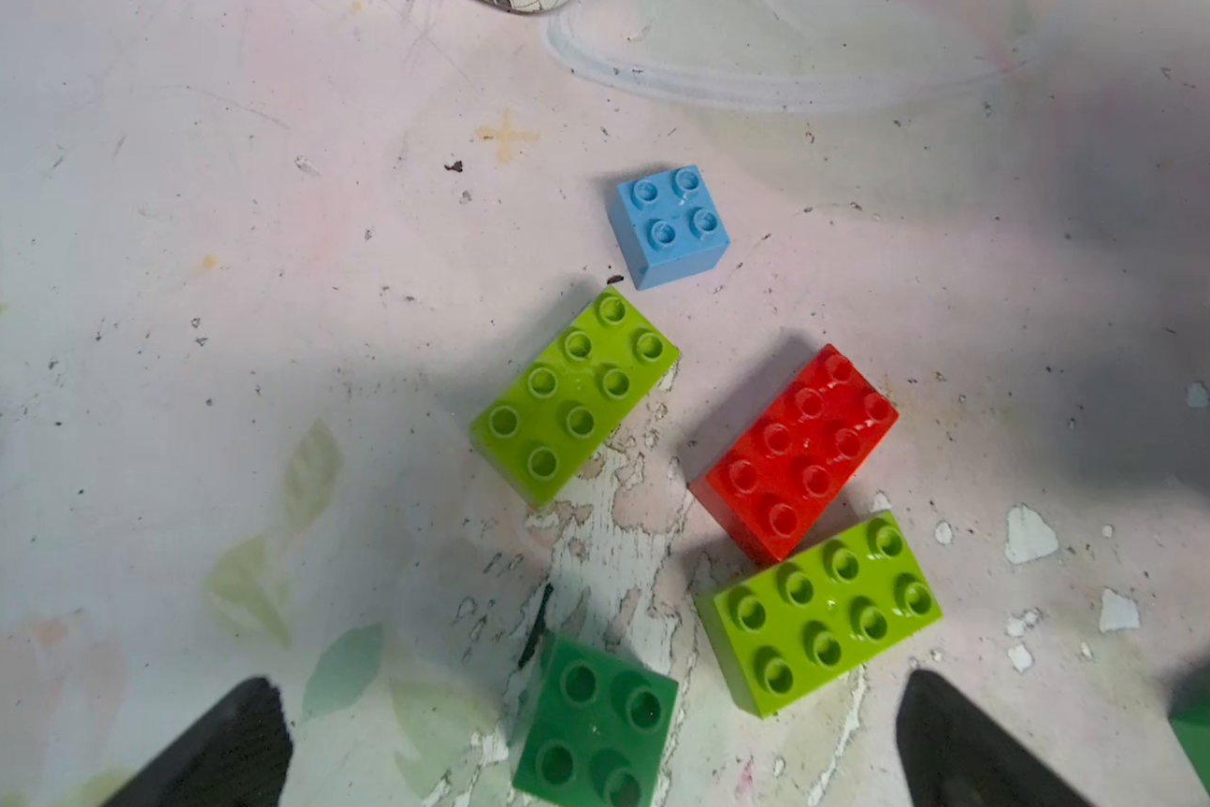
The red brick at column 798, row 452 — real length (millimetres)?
66 mm
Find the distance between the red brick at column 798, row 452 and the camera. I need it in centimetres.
19.7 cm
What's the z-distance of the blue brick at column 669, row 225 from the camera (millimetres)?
215 mm
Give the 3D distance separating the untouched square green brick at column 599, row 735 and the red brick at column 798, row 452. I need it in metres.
0.096 m
